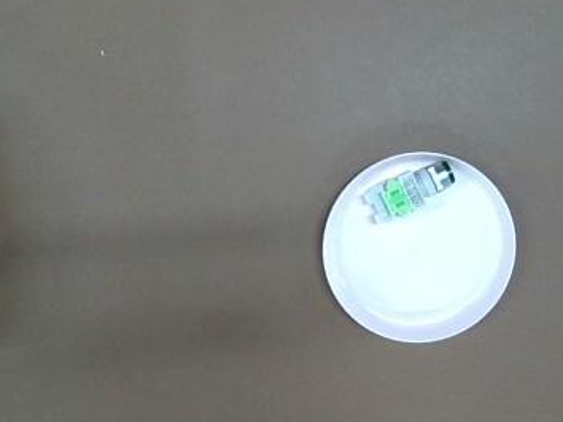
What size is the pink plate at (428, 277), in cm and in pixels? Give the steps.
True size ~ 18.6 cm
Edges: (351, 316), (488, 179)
Apparent size = sqrt((488 - 351)**2 + (316 - 179)**2) = 194 px
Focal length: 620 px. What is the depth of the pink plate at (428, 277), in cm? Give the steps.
Distance = focal length * true size / apparent size = 620 * 18.6 / 194 = 59.4 cm
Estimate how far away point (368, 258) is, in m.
0.606
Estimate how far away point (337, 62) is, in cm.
58.2
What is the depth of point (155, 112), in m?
0.591
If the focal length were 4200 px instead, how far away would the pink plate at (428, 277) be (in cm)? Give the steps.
Distance = focal length * true size / apparent size = 4200 * 18.6 / 194 = 402.7 cm
